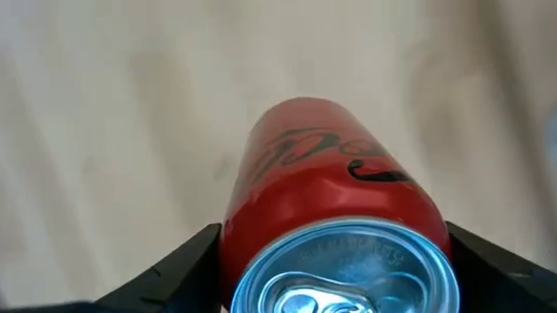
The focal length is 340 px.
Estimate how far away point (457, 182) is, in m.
0.329
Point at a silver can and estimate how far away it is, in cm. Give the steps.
Pixel: (346, 300)
Endpoints: (233, 298), (458, 297)
Size in pixels = sqrt((458 - 233)^2 + (298 - 297)^2) = 225 px
Physical size: about 5.2 cm
Distance = focal length * physical size / size in pixels = 340 * 5.2 / 225 = 7.9 cm
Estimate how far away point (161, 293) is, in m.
0.067
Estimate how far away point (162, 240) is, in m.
0.317
